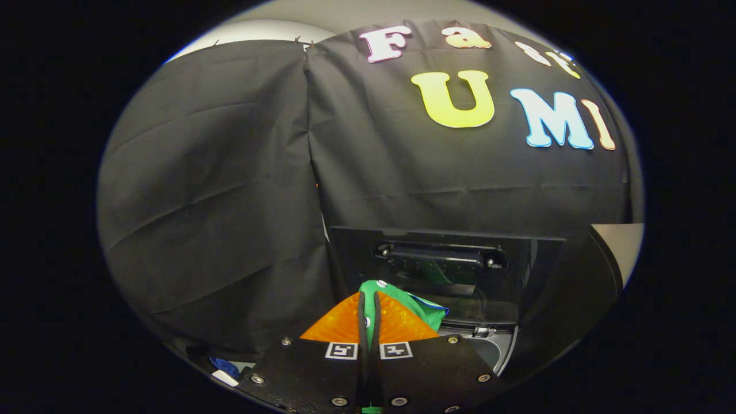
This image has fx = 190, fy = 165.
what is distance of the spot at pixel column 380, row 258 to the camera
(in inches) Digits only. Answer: 11.9
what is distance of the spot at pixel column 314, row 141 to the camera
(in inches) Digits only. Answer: 29.3
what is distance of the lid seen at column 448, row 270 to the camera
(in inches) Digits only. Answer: 9.8
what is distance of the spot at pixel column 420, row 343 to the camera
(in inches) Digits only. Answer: 2.6
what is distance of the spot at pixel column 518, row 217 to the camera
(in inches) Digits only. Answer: 24.0
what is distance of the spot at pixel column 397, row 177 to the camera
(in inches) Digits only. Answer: 29.5
